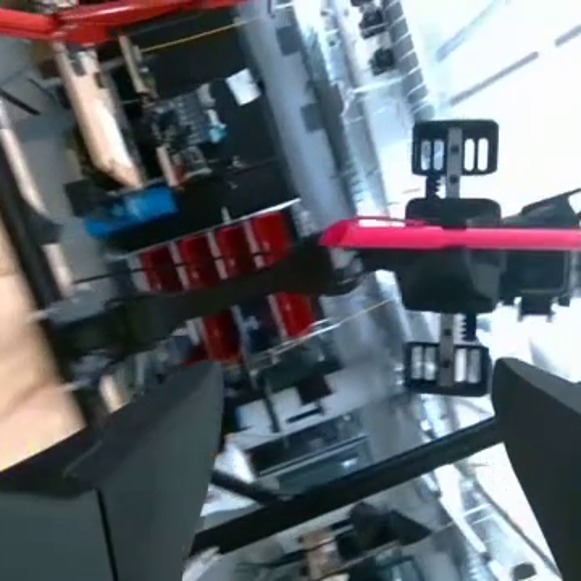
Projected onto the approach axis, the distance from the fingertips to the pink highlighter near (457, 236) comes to 17.8 cm.
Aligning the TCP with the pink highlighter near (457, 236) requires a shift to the right.
